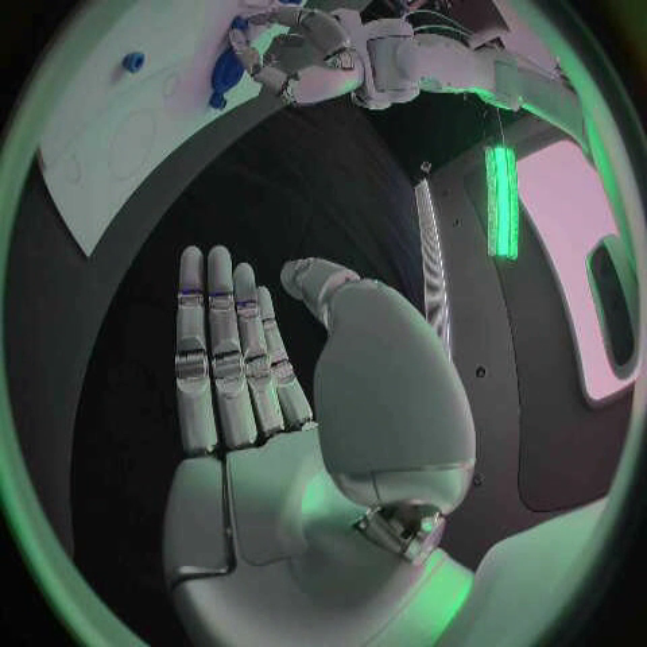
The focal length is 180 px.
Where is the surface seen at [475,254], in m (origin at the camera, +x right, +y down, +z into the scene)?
(1.761, -0.620, 1.535)

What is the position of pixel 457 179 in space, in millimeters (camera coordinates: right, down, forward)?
(2074, -1712, 1910)

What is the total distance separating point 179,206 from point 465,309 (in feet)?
7.039

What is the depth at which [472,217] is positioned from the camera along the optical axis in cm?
163.9

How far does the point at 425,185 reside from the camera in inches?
90.65

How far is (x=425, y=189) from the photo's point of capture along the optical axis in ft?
7.443

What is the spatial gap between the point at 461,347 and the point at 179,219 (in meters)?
2.030

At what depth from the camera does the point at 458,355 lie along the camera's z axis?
1.421 meters

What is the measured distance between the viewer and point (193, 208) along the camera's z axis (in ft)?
0.860

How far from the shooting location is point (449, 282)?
169.9 centimetres

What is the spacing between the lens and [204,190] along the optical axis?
278mm

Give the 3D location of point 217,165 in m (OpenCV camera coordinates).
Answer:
(-0.220, -0.275, 0.301)

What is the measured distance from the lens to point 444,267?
1798 millimetres

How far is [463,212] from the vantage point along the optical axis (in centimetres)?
175.7
